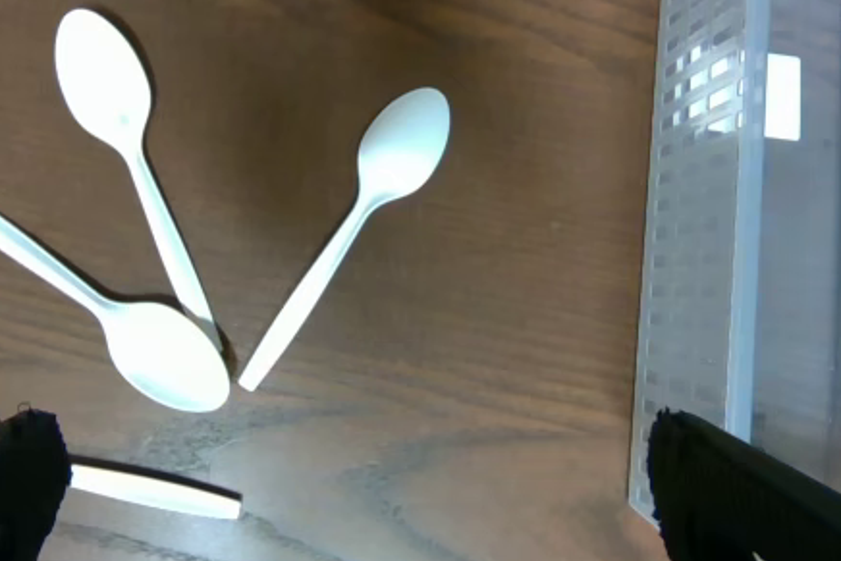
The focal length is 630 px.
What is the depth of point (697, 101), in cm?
27.7
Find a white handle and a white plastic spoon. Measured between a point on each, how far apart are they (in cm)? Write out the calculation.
White handle: at (296, 309), depth ~ 29.4 cm
White plastic spoon: at (404, 145), depth ~ 30.3 cm
Gap across the image ~ 9.3 cm
Depth gap = 30.3 - 29.4 = 0.9 cm
Straight-line distance = sqrt(gap across the image**2 + depth gap**2) = sqrt(9.3**2 + 0.9**2) = 9.3 cm
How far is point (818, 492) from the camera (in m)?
0.07
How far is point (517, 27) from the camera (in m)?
0.32
